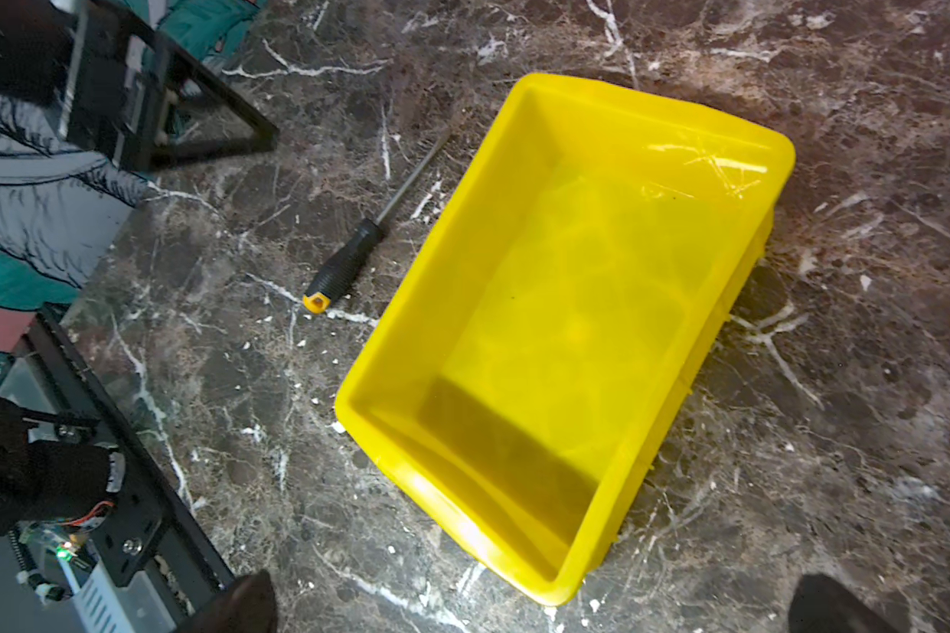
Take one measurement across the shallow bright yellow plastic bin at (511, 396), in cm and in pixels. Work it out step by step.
True size ~ 24.7 cm
Edges: (444, 527), (666, 98)
Size in the image = sqrt((666 - 444)**2 + (527 - 98)**2) = 483 px
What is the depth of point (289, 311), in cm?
47.2
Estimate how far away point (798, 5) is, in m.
0.35
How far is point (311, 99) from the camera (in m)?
0.56
